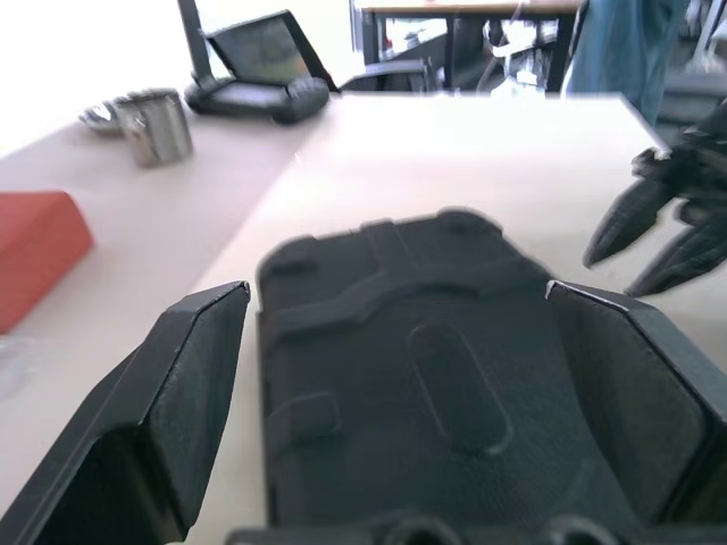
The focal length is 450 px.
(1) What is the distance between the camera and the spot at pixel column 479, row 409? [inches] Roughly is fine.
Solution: Around 7 in.
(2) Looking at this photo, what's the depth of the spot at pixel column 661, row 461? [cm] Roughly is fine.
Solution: The camera is 7 cm from the spot at pixel column 661, row 461.
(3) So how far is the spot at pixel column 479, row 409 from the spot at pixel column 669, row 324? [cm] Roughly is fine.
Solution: I get 13 cm.
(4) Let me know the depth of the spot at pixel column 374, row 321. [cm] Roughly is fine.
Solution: Maybe 23 cm.
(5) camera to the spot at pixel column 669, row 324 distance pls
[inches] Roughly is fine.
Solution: Looks like 3 in.
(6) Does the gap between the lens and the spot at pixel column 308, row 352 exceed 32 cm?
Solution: Nope
